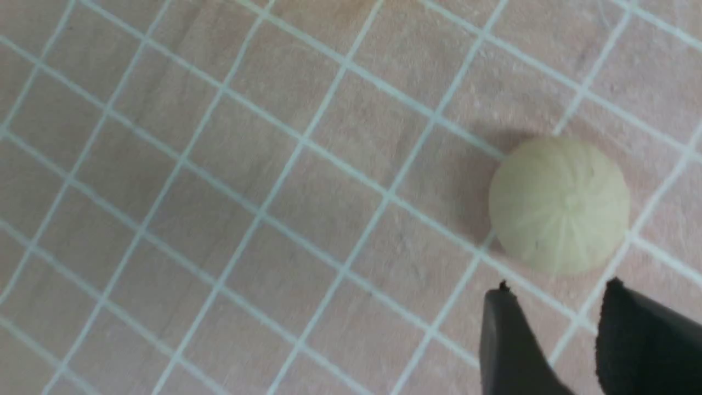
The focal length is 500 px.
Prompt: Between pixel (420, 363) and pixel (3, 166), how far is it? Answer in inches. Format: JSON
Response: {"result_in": 9.6}

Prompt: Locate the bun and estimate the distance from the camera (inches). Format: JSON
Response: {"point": [559, 204], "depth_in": 7.1}

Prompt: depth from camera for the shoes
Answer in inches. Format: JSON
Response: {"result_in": null}

